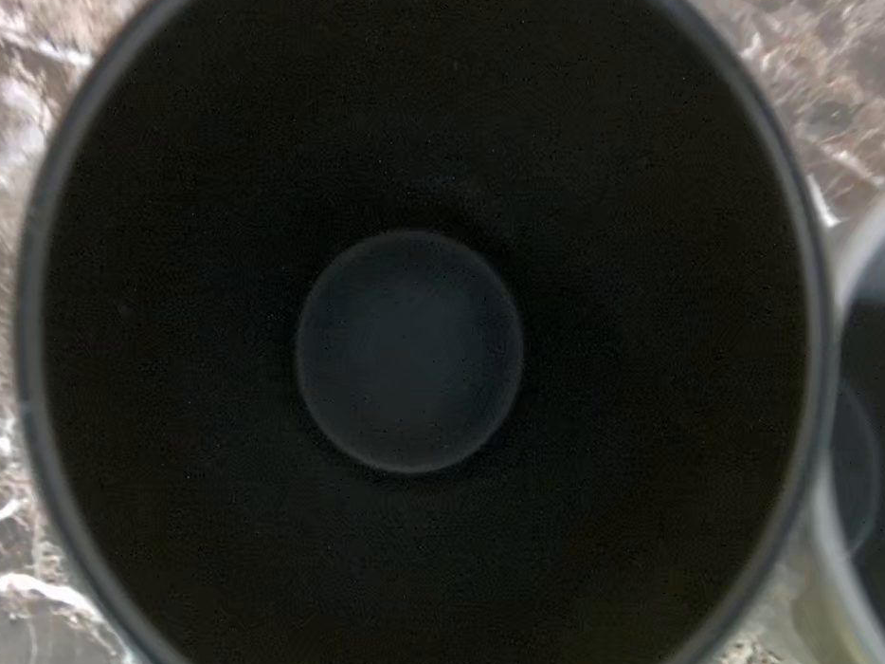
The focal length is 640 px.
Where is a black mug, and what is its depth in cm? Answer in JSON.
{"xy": [431, 357], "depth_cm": 15.3}
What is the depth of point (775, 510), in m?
0.067
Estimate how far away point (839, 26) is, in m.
0.208
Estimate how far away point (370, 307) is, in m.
0.153
